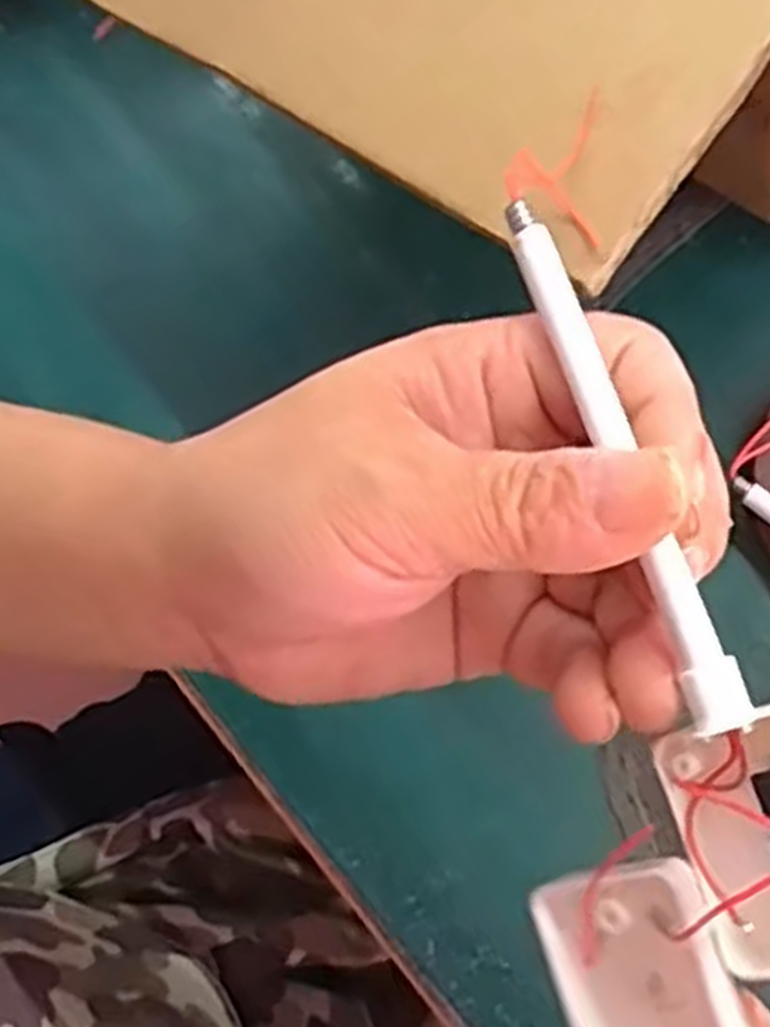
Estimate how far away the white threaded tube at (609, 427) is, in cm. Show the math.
Opposite edges: (524, 200), (731, 732)
True span ≈ 11.0 cm
Span in the image = √((731 − 524)² + (732 − 200)²) = 571 px
Focal length ≈ 1100 px
Depth = focal length × true span / span in the image = 1100 × 11.0 / 571 = 21.2 cm
